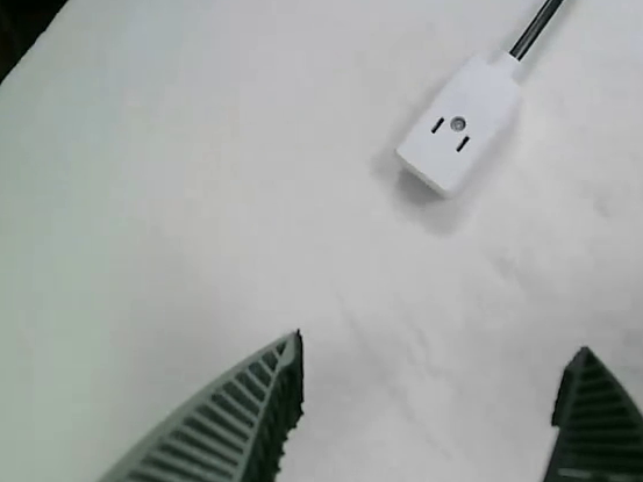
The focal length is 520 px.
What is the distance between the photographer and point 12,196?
1.037 feet

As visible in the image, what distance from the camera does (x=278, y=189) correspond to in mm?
253

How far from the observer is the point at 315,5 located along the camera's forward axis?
0.25 metres

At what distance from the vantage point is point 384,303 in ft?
0.76

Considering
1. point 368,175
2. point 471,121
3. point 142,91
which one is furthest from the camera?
point 142,91

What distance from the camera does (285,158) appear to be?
0.25 m

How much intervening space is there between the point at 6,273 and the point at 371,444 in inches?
9.32

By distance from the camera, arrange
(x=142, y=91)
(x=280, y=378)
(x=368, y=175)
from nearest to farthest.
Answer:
(x=280, y=378), (x=368, y=175), (x=142, y=91)

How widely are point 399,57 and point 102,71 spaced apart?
0.17 meters

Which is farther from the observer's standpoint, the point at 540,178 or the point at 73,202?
the point at 73,202

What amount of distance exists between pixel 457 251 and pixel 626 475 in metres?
0.14

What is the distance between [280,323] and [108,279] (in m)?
0.10

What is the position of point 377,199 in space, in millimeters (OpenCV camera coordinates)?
(25, -19, 235)

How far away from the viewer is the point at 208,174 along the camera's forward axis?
268 millimetres

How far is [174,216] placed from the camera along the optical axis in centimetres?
27.4

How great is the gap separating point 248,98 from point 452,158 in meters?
0.11

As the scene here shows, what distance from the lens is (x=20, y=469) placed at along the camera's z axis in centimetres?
30.5

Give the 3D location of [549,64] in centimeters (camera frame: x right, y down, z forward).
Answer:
(9.2, -7.1, 21.2)

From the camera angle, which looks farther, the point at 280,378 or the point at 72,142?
the point at 72,142

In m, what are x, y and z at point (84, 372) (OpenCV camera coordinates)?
(-0.131, 0.073, 0.292)

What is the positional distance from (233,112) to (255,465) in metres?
0.20

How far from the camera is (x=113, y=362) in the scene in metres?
0.28
